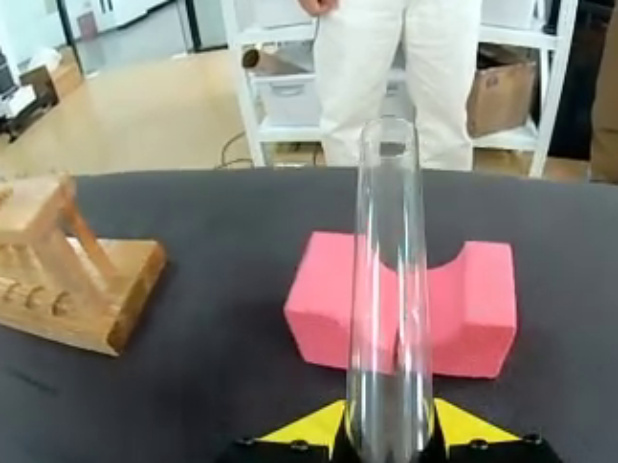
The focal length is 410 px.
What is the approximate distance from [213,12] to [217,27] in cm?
15.1

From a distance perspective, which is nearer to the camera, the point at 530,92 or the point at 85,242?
the point at 85,242

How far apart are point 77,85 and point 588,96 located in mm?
4141

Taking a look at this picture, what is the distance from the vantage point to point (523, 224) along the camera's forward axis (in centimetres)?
20.8

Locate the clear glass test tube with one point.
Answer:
(385, 293)

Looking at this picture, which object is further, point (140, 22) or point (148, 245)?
point (140, 22)

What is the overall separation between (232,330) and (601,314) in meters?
0.180

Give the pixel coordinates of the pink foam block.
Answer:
[475, 314]

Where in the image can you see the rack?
(31, 263)

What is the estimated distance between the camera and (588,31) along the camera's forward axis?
1.081m

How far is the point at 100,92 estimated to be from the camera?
301.8cm

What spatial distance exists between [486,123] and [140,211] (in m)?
1.357

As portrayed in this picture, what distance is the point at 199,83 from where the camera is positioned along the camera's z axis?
2.640 metres

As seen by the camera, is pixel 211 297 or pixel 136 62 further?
pixel 136 62

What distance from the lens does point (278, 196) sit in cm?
25.8

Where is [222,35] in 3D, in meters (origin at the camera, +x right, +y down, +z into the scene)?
(-0.842, -1.725, 3.263)

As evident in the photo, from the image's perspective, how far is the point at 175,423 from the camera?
0.506 feet

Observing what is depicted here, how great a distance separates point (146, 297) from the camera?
0.209m

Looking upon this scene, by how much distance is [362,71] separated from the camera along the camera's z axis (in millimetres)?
908

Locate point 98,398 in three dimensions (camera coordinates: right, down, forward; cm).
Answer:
(-10.8, 7.7, 16.7)
